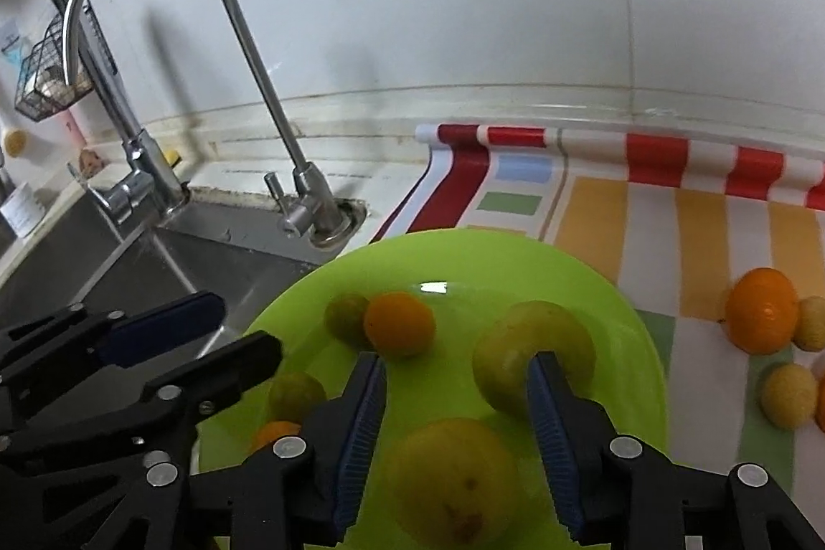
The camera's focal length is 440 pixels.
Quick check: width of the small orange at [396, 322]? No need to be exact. 4 cm
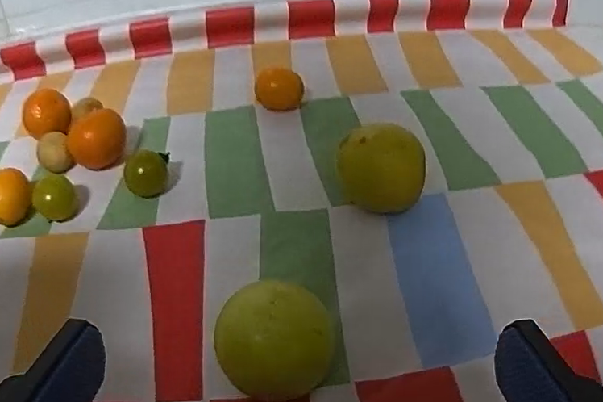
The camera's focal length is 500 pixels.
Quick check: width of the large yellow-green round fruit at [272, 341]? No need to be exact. 5 cm
